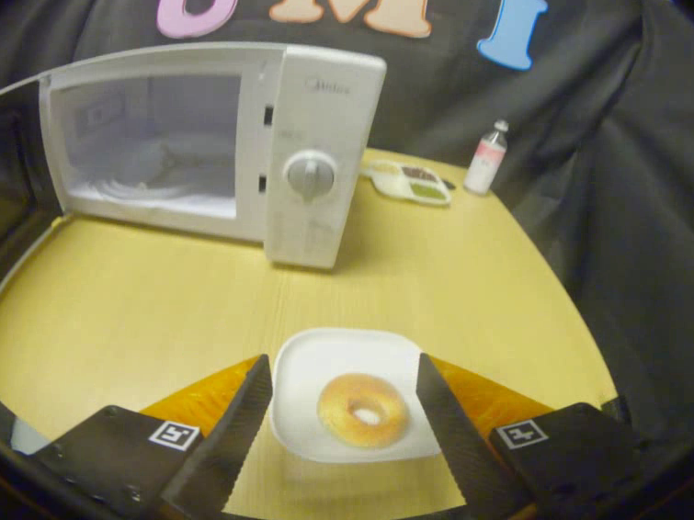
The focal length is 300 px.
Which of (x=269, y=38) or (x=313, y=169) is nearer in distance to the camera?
(x=313, y=169)

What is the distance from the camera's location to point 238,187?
0.951ft

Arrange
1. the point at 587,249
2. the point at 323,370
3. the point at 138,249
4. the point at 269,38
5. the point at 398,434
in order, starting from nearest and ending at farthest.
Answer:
the point at 398,434 < the point at 323,370 < the point at 138,249 < the point at 269,38 < the point at 587,249

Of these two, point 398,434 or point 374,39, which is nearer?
point 398,434

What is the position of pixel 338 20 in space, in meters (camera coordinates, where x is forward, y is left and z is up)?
(0.443, 0.018, 0.601)

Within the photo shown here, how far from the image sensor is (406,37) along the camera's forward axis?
0.475 m

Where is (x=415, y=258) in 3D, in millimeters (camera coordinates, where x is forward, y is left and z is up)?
(410, -98, 1)

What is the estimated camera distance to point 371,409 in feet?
0.720

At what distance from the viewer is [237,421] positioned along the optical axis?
3.55 inches

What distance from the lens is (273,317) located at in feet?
0.943

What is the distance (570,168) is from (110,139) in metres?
1.218

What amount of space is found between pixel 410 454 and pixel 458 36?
850mm

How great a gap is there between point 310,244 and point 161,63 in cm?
27.4

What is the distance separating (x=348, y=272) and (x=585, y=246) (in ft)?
2.795

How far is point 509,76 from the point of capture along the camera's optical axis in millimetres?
525

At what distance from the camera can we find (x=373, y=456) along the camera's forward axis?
18.8cm

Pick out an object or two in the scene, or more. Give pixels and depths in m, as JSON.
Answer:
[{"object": "wood-grain table", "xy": [125, 316], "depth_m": 0.236}]

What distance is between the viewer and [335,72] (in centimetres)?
18.4
